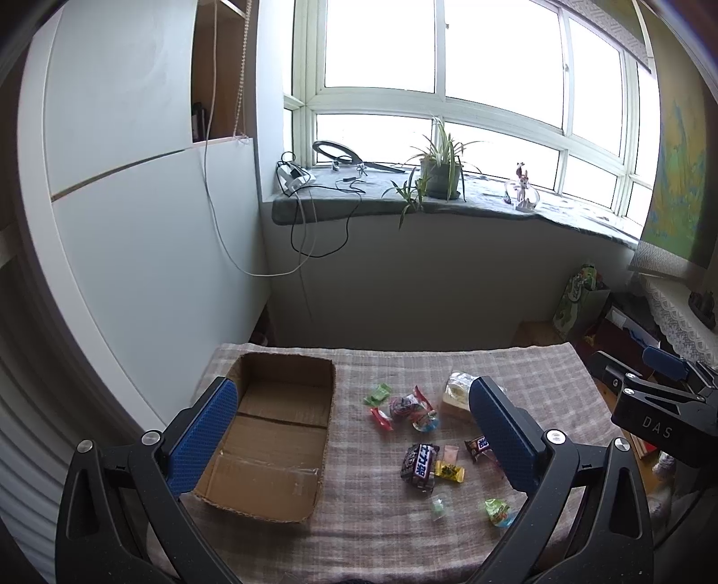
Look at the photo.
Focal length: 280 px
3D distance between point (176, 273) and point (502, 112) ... 66.9 in.
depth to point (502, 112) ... 44.7 in.
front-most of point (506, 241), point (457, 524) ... Point (457, 524).
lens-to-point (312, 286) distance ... 34.9 in.
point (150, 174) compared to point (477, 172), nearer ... Point (150, 174).
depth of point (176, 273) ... 15.5 in.
